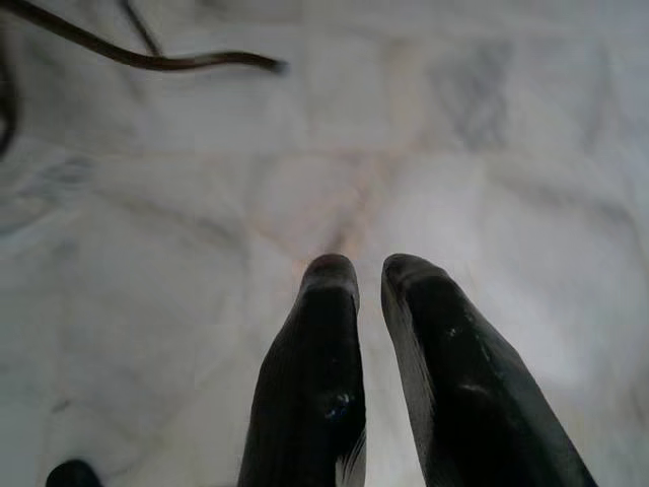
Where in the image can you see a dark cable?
(153, 60)

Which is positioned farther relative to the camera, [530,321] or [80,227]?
[80,227]

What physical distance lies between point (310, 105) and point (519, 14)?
47.1cm

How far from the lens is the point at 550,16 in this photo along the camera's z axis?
82.9 centimetres

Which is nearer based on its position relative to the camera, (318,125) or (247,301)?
(247,301)

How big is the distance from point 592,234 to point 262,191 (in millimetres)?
613

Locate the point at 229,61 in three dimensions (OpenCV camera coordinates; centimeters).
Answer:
(-17.1, -31.5, 72.4)

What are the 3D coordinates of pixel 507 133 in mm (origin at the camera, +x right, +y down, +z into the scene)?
(348, -201, 778)

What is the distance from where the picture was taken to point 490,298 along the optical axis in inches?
27.19

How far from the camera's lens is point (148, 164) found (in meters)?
0.792

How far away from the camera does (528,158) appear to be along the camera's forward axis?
30.27 inches

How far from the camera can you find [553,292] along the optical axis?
704 mm

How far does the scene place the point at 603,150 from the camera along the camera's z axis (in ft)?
2.521

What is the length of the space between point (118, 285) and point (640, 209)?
97.6 centimetres

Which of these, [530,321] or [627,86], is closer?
[530,321]

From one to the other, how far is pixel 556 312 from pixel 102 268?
81.5cm

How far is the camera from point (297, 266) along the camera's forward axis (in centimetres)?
70.3

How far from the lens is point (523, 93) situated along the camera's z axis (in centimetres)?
79.1
